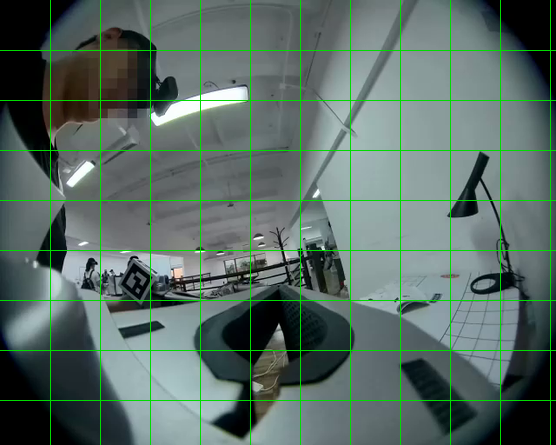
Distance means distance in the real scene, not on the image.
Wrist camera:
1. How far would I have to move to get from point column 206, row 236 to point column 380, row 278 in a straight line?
6.09 m.
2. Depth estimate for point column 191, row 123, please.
1.66 m.
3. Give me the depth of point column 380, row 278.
1.01 m.
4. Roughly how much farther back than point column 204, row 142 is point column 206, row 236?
3.28 m.
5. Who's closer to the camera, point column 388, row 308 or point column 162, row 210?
Point column 388, row 308.
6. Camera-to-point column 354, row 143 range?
1.04 m.
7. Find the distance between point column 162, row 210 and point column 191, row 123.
3.77 m.
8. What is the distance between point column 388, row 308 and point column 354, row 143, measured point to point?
1.31 m.
